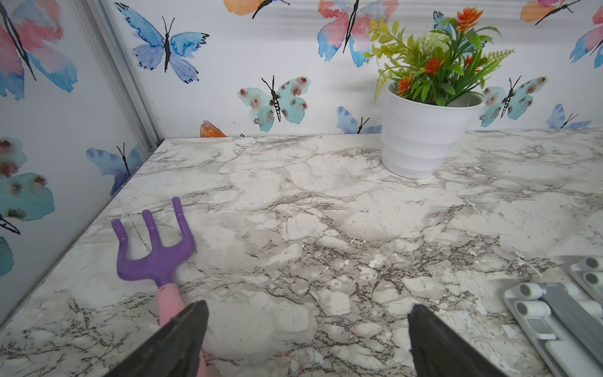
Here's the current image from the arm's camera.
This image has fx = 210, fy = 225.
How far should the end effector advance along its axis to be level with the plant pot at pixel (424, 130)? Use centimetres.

22.6 cm

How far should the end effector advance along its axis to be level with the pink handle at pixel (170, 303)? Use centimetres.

6.5 cm

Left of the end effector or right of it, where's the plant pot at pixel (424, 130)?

Right

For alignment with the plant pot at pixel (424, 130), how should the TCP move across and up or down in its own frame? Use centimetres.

Right 16.1 cm / up 2.9 cm

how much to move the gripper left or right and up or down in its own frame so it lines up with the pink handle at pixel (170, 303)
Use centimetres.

Left 12.0 cm / down 8.1 cm

